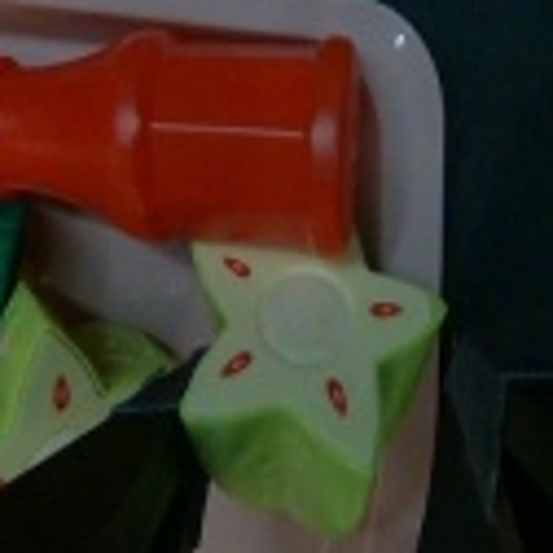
[request] Say the depth of the red bottle seen at (168, 138). In inches, please.
[reply] Looking through the camera, the red bottle seen at (168, 138) is about 4.8 inches away.
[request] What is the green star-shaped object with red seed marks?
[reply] It is a toy starfruit piece.
[request] Could you work out the distance between pixel (239, 147) and the red bottle seen at (168, 138) in inches?
[reply] Pixel (239, 147) and the red bottle seen at (168, 138) sit about 0.5 inches from each other.
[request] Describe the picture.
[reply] A red plastic bottle and green toy starfruit pieces sit in a pale tray, with dark gripper-like parts near the bottom.
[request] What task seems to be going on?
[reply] A gripper seems to be handling toy food items in a tray.
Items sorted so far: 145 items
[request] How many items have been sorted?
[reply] 145 items have been sorted so far.
